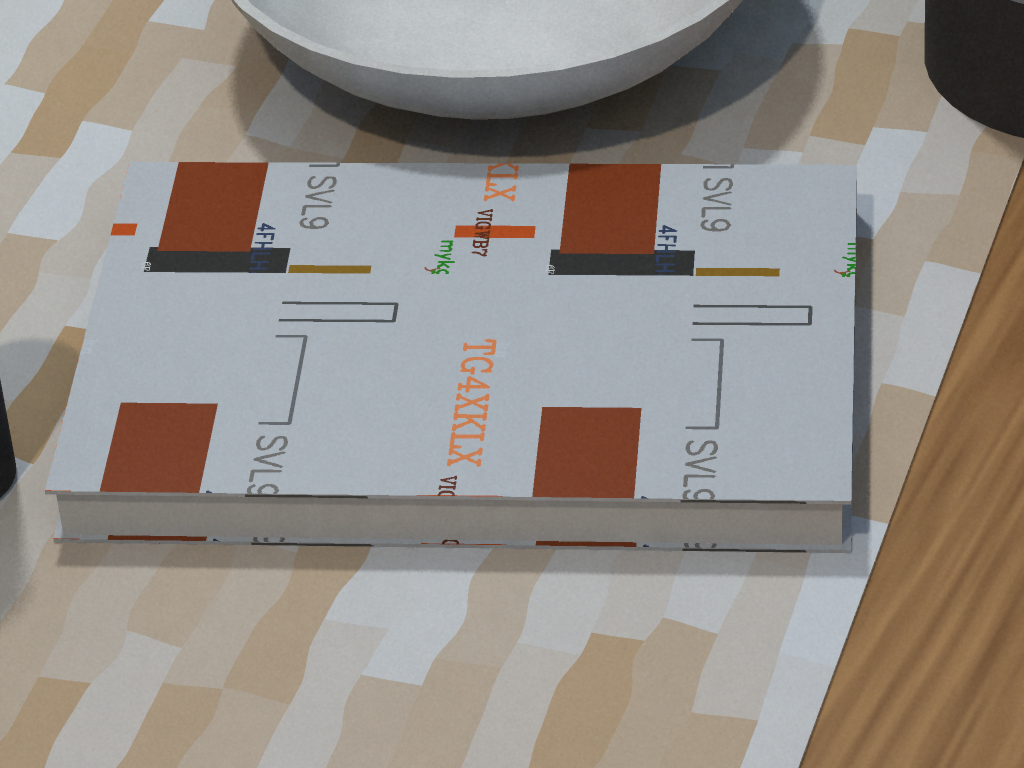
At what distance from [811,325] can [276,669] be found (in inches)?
5.92

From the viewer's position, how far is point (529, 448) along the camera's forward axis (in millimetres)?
846

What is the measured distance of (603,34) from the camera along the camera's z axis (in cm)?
98.6

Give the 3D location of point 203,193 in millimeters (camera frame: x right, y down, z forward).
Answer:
(-75, -46, 924)

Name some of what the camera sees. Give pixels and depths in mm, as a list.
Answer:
- book (469, 358): 871 mm

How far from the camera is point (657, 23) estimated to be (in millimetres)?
986

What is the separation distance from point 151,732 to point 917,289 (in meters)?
0.220

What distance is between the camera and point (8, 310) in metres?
0.918

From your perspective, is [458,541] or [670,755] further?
[458,541]

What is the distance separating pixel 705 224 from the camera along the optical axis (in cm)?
90.4

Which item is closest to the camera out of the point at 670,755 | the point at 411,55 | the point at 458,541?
the point at 670,755

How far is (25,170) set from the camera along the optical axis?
37.84 inches

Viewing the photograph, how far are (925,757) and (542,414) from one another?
12.4 cm

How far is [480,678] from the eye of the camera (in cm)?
81.4

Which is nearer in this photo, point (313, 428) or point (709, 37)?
point (313, 428)

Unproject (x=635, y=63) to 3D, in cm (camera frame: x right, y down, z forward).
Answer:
(3.0, -7.8, 92.6)

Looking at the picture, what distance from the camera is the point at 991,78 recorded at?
943 millimetres

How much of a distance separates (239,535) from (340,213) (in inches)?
3.96
